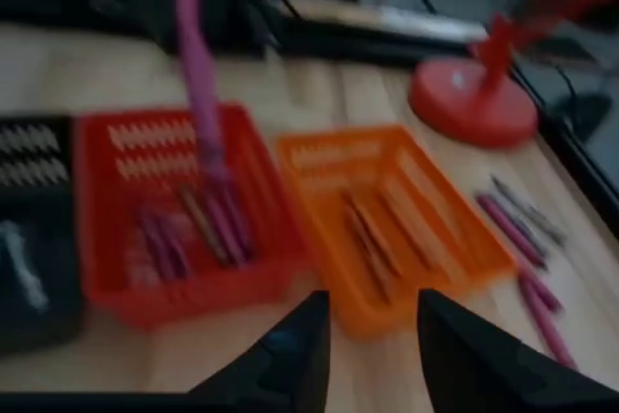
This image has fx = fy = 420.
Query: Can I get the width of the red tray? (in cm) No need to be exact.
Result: 11
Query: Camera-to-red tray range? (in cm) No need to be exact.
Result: 20
